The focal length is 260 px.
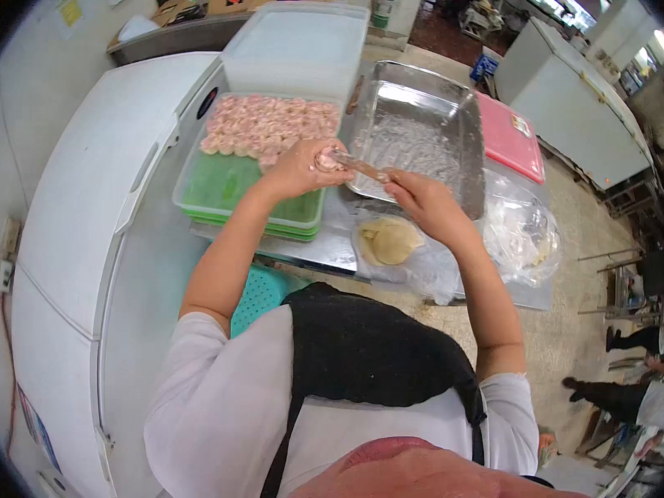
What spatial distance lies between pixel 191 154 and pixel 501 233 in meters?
0.695

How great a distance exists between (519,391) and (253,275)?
730 millimetres

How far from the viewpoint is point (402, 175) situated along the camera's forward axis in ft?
1.055

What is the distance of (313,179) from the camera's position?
1.041 ft

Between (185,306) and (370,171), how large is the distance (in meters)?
0.314

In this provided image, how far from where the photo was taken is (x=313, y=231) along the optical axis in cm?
46.5

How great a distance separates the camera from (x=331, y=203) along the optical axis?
1.886 ft

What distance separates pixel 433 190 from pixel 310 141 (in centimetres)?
16.7

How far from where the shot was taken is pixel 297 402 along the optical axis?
0.182 metres

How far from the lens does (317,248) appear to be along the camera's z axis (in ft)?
1.821

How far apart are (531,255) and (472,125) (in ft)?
1.297

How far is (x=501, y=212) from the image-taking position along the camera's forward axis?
48.8 cm

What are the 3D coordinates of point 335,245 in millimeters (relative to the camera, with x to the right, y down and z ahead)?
(7, -8, 554)

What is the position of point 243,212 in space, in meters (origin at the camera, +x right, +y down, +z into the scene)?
(-0.117, -0.049, 0.319)

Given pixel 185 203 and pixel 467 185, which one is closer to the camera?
pixel 185 203

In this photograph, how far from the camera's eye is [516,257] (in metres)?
0.477

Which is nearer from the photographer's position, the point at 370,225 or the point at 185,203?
the point at 185,203

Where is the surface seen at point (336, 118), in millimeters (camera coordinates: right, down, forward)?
(8, -268, 478)

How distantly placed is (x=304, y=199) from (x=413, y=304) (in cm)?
108.8

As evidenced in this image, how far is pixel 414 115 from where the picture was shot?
63.1 centimetres
